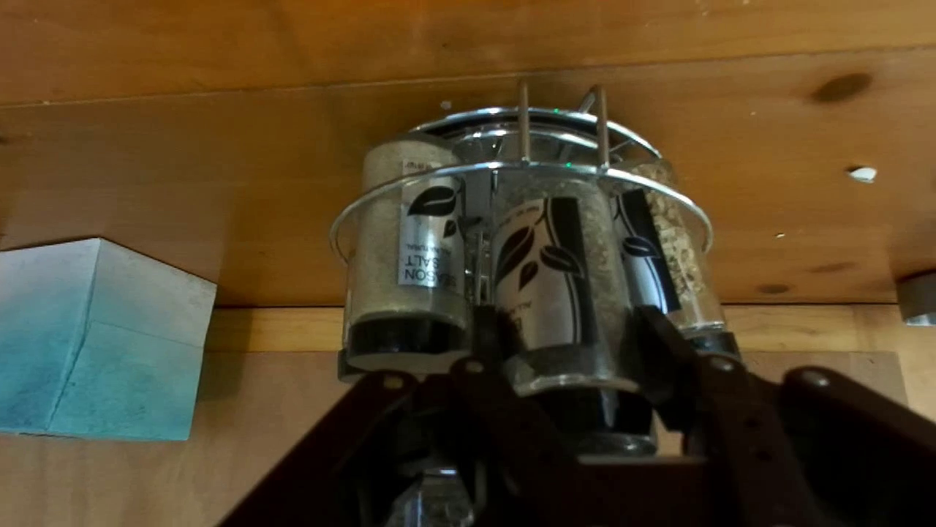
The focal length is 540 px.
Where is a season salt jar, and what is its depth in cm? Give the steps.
Pixel: (560, 286)
Endpoints: (493, 283), (624, 277)
Span in the image = sqrt((624 - 493)**2 + (283 - 277)**2) = 131 px
Physical span ~ 4.0 cm
Distance = focal length * physical span / span in the image = 540 * 4.0 / 131 = 16.5 cm
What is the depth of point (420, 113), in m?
0.224
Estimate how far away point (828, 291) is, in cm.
42.8
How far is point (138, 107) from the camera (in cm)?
22.4
